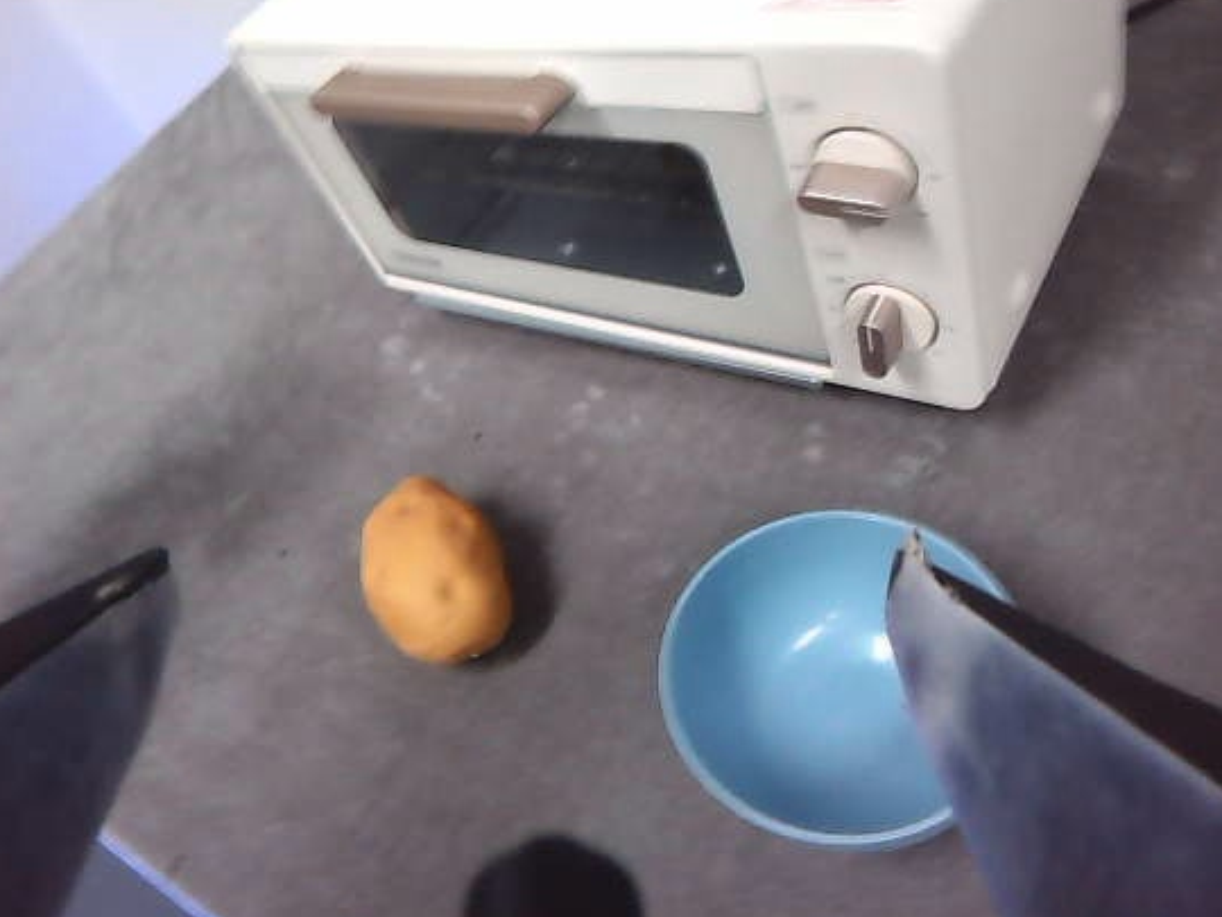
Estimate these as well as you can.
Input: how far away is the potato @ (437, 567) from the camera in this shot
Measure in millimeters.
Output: approx. 434 mm
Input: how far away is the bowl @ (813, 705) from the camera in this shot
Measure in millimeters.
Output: approx. 389 mm
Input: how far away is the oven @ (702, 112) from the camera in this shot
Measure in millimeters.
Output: approx. 374 mm
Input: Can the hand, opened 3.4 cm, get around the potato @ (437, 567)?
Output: no
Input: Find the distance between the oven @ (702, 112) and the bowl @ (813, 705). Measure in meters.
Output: approx. 0.227 m
